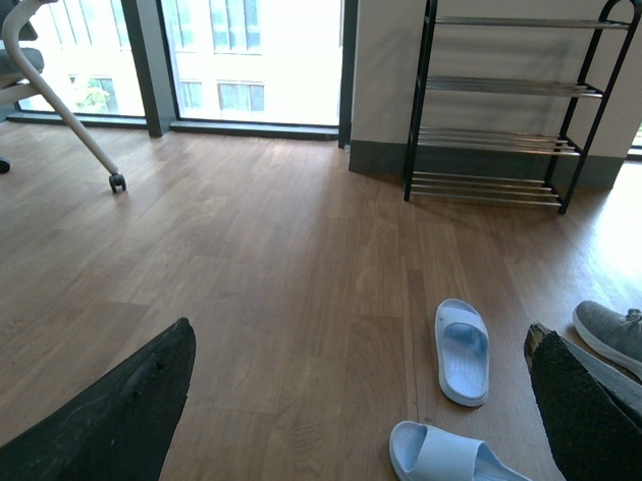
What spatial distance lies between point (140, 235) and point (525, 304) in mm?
952

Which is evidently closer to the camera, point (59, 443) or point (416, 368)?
point (59, 443)

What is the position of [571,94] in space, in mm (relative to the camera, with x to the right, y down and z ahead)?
(679, -396, 1101)

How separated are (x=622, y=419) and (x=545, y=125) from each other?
1.38 metres

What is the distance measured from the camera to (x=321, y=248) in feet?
3.33

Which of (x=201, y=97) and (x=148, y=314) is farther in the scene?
(x=201, y=97)

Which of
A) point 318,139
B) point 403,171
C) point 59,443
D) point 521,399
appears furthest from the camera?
point 318,139

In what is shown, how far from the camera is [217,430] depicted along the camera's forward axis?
60.2 centimetres

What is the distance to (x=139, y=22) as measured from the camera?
5.290ft

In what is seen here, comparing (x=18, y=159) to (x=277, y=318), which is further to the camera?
(x=18, y=159)

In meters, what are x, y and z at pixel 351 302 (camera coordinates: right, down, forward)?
(0.062, 0.127, 0.838)

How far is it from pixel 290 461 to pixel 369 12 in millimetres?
1148

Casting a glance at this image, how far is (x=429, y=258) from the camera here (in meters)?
0.97

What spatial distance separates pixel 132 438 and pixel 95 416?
11 millimetres

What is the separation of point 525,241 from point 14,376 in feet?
3.66

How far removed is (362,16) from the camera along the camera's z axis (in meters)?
1.17

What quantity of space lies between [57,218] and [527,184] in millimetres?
1447

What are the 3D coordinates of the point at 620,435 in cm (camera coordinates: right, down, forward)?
(5.2, 3.4, 7.0)

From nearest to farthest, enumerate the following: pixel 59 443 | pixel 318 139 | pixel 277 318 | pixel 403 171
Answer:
pixel 59 443 → pixel 277 318 → pixel 403 171 → pixel 318 139

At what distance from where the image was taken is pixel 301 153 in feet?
5.27

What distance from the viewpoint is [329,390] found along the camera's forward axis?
0.66 metres

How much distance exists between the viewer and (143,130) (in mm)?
1917

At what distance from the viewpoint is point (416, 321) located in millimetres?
793
